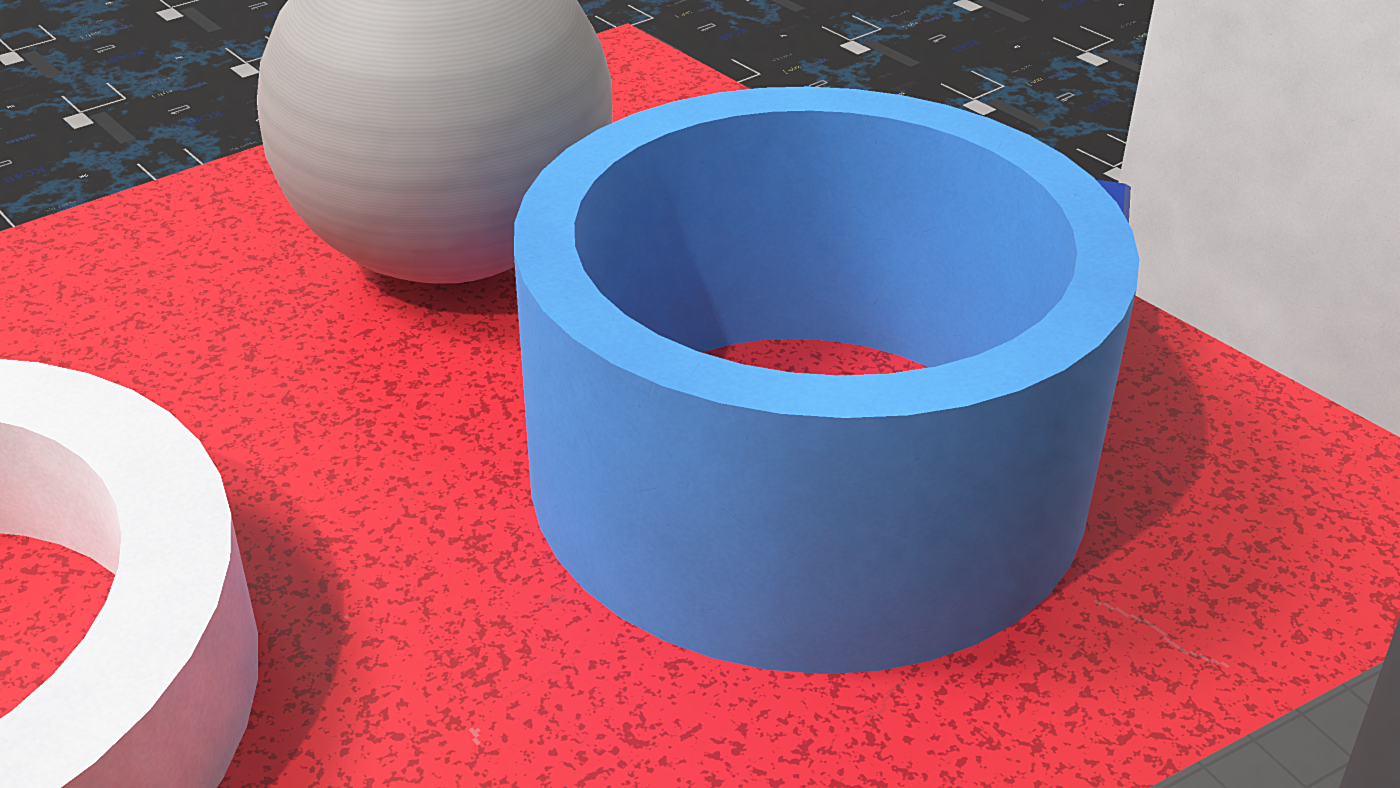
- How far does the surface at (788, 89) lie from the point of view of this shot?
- 27.6 centimeters
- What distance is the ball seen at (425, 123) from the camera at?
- 26.8 centimeters
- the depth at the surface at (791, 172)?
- 27.7 centimeters
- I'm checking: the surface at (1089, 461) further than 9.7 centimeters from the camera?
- yes
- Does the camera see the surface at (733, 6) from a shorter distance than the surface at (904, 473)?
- no
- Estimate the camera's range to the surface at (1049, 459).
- 22.1 centimeters
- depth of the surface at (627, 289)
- 27.2 centimeters
